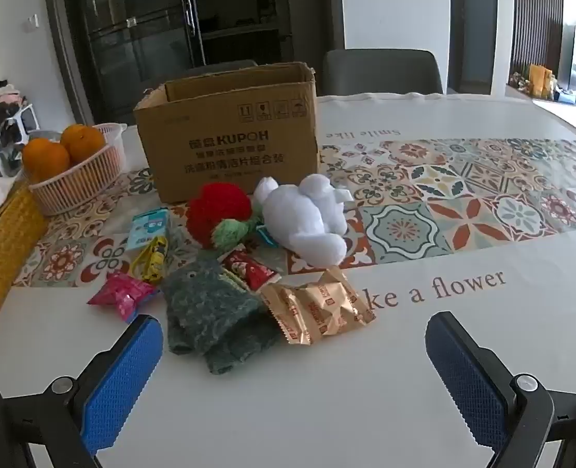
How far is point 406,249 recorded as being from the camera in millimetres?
335

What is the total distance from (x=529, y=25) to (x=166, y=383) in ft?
10.82

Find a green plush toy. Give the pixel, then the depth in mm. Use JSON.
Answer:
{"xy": [211, 313], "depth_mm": 261}

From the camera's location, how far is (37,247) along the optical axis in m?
0.41

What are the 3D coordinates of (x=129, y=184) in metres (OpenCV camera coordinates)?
(-0.283, -0.085, 0.517)

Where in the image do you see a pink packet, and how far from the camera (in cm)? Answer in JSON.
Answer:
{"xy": [123, 294], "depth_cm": 28.8}

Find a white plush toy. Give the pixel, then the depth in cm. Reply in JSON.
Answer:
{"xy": [307, 214], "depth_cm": 31.8}

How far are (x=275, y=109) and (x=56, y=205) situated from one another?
417 millimetres

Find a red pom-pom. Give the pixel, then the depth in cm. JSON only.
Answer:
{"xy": [219, 211], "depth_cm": 32.3}

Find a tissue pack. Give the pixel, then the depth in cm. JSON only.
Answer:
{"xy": [149, 227], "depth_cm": 36.8}

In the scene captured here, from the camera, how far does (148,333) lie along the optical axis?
0.10 m

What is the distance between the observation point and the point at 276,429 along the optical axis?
20.9 centimetres

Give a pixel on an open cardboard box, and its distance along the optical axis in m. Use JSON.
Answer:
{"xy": [232, 147], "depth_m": 0.391}

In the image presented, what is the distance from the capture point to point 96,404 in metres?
0.06

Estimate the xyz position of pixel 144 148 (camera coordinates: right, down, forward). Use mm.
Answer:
(-191, -112, 385)

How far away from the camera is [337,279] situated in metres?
0.28

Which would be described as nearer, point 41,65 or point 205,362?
point 205,362

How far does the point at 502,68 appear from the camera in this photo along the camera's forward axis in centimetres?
215.2

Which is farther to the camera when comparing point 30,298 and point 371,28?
point 371,28

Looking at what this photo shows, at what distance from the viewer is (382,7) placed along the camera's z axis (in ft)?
4.05

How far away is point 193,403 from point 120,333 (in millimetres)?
115

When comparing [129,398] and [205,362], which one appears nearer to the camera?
[129,398]

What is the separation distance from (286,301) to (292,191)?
12.6 cm
